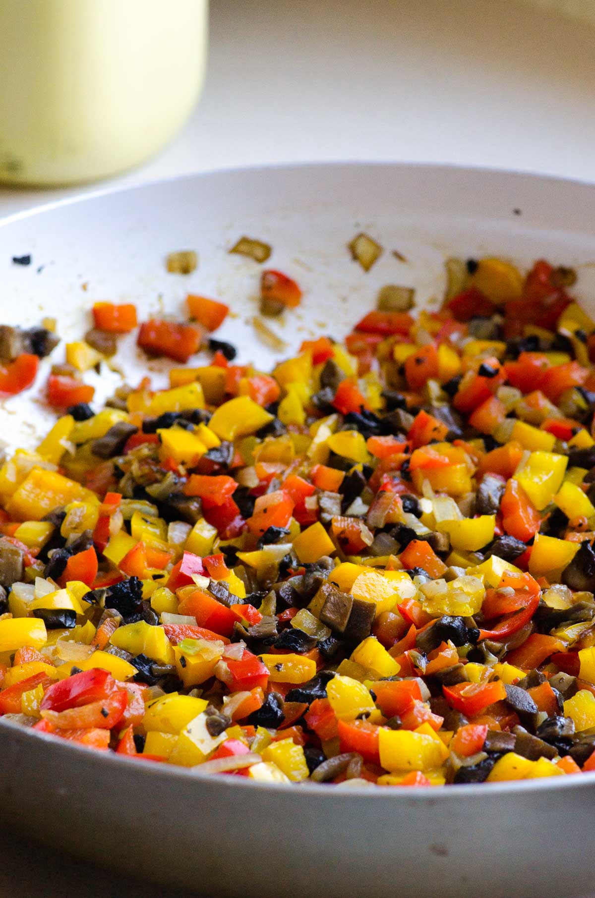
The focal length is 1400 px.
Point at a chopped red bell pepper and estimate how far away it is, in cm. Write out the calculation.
Pixel: (169, 339)
Endpoints: (139, 335), (201, 343)
Size in the image = sqrt((201 - 139)**2 + (343 - 335)**2) = 63 px
Real size ~ 1.7 cm
Depth = focal length * real size / size in the image = 1400 * 1.7 / 63 = 37.8 cm
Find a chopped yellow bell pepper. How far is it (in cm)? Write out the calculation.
Pixel: (45, 495)
Endpoints: (6, 504), (89, 489)
Size in the image = sqrt((89 - 6)**2 + (504 - 489)**2) = 84 px
Real size ~ 2.1 cm
Depth = focal length * real size / size in the image = 1400 * 2.1 / 84 = 35.0 cm
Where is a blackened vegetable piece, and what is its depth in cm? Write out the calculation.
Pixel: (334, 607)
Endpoints: (328, 583), (341, 632)
Size in the image = sqrt((341 - 328)**2 + (632 - 583)**2) = 51 px
Real size ~ 1.1 cm
Depth = focal length * real size / size in the image = 1400 * 1.1 / 51 = 30.2 cm
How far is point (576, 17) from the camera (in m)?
0.495
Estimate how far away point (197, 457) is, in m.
0.350
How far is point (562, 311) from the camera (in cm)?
39.5
